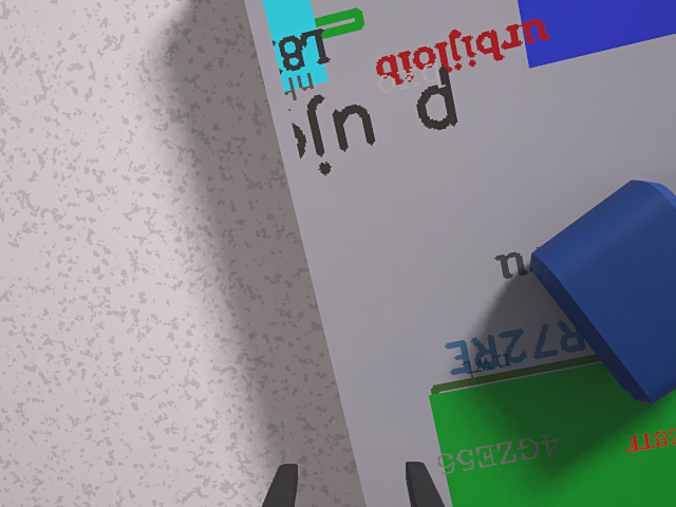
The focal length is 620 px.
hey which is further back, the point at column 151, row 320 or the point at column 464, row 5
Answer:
point at column 151, row 320
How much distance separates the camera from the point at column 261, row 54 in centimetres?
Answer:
13.5
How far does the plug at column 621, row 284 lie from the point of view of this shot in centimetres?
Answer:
12.2
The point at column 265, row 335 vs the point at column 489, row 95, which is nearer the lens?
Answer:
point at column 489, row 95
